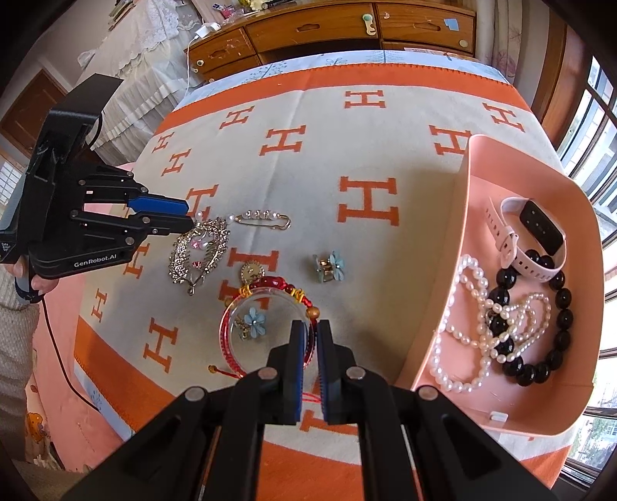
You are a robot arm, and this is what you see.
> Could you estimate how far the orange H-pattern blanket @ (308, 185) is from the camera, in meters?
0.190 meters
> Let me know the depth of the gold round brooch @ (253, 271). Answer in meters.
0.174 meters
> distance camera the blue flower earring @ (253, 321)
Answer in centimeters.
15.4 centimeters
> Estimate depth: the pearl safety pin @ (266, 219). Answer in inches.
7.4 inches
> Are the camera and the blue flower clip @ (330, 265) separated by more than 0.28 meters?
no
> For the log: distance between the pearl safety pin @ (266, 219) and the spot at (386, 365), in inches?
5.6 inches
